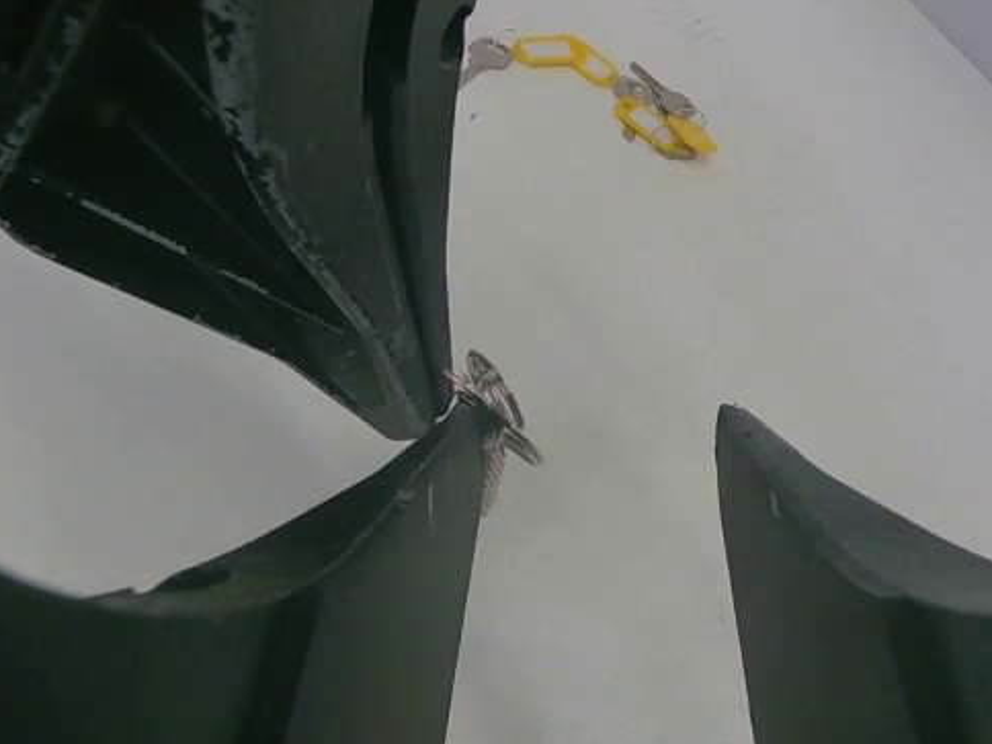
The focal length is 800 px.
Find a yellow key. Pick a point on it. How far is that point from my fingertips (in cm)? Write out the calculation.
Where the fingertips would meet: at (597, 428), depth ≈ 14.9 cm
Yellow key: at (554, 48), depth ≈ 49.4 cm
Forward = object depth - fingertip depth = 49.4 - 14.9 = 34.5 cm
Right of the fingertips ≈ -3.0 cm
Down from the fingertips ≈ -19.5 cm
Distance = √(forward² + right² + down²) = √(34.5² + (-3.0)² + (-19.5)²) = 39.7 cm
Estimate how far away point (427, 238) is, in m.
0.130
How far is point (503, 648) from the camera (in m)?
0.310
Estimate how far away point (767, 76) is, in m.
0.546
